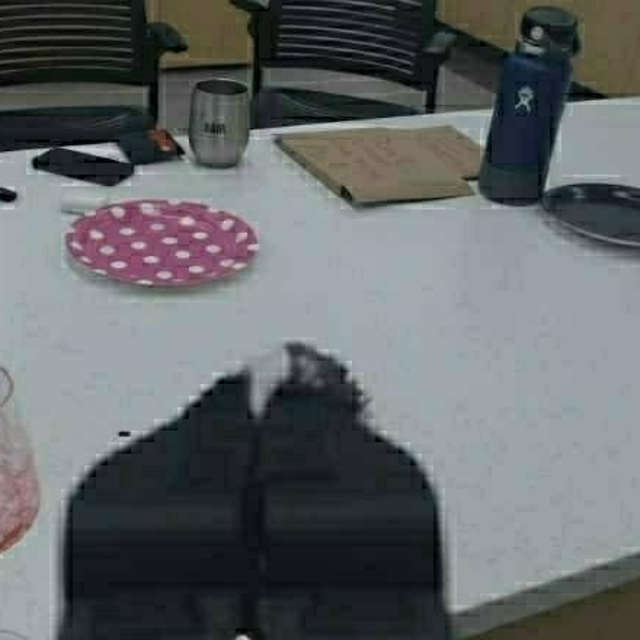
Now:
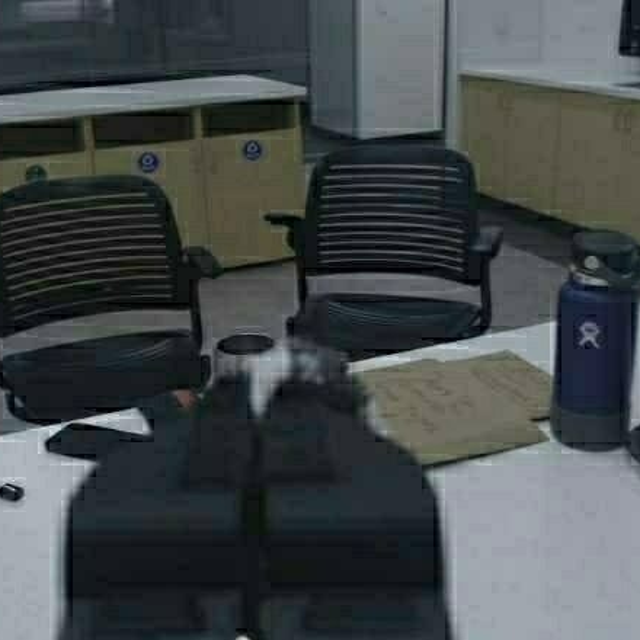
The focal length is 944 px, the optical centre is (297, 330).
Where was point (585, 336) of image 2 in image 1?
[521, 101]
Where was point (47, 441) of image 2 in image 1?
[34, 161]
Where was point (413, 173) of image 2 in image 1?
out of view
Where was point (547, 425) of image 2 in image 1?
[476, 183]
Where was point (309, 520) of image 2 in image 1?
on the gripper
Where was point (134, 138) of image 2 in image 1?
out of view
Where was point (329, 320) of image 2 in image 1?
[282, 108]
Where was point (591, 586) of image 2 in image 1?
[498, 294]
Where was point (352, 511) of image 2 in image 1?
on the gripper
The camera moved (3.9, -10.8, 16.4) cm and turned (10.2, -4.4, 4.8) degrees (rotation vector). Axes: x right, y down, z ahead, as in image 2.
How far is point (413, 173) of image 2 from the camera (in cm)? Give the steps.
In image 1: out of view, so can't triangulate
Depth by eye ≈ 217.8 cm
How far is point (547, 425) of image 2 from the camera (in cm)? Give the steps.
In image 1: (476, 183)
Lens distortion: small
Corrected for the turn = (476, 183) rotated by (-10.2, 4.4, -4.8) degrees = (544, 334)
Disparity in y = 334 - 425 = -91 px
Pixels from centre = 334 - 330 = 4 px
Depth = (focal length * move down - pixels from centre * move ahead) / disparity = (944 * (-10.8) - 4 * 16.4) / (-91) = (-10195.2 - 65.6) / (-91) = -10260.8 / (-91) = 112.8 cm
